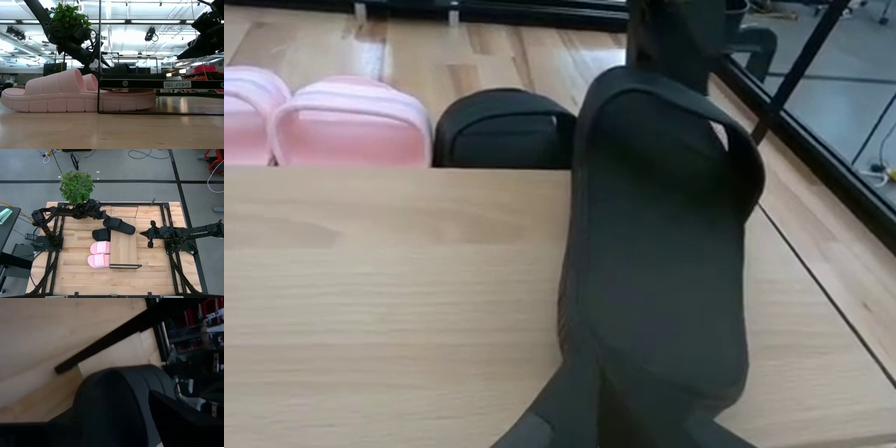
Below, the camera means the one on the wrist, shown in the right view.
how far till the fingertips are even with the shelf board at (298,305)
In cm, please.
10.7
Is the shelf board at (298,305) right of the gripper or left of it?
left
